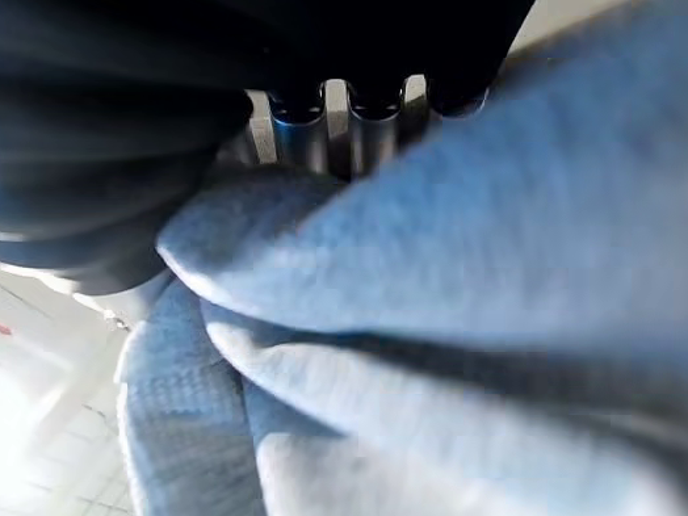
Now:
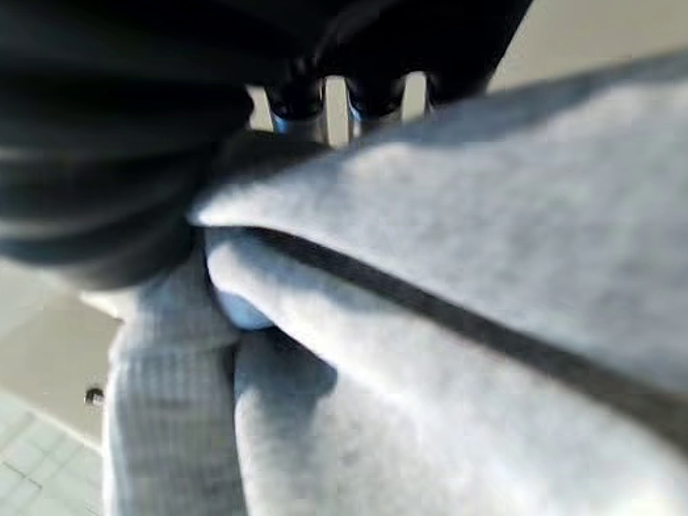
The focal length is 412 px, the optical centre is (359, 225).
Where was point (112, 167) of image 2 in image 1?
on the gripper
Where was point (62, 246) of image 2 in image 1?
on the gripper
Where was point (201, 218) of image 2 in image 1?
moved
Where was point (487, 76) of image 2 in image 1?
on the gripper
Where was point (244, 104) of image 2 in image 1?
on the gripper
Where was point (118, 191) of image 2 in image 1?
on the gripper
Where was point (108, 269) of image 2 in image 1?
on the gripper
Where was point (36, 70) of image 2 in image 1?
on the gripper
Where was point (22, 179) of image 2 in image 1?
on the gripper
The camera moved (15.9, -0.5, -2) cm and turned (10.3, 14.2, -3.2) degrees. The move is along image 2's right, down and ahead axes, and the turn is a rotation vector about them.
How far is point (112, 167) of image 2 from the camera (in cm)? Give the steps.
Match in image 1: it moves with the camera, so can't triangulate
Estimated depth ~ 6.8 cm
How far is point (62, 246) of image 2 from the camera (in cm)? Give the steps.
Match in image 1: it moves with the camera, so can't triangulate
Estimated depth ~ 7.4 cm
